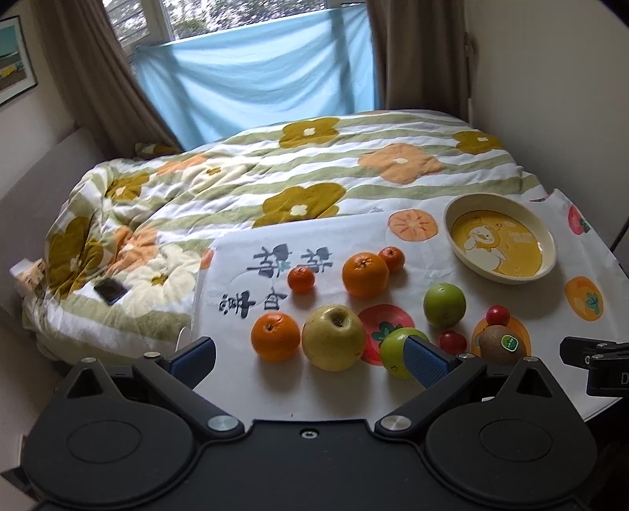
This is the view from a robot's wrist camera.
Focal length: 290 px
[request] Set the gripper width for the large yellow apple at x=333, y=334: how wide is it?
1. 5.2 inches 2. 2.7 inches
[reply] 2.
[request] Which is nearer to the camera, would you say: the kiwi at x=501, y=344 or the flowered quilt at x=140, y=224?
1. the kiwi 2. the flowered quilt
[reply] 1.
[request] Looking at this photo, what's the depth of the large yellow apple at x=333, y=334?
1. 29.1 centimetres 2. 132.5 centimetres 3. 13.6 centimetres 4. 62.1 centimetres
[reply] 1.
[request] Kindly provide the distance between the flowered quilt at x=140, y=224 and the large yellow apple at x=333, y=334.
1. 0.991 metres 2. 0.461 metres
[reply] 1.
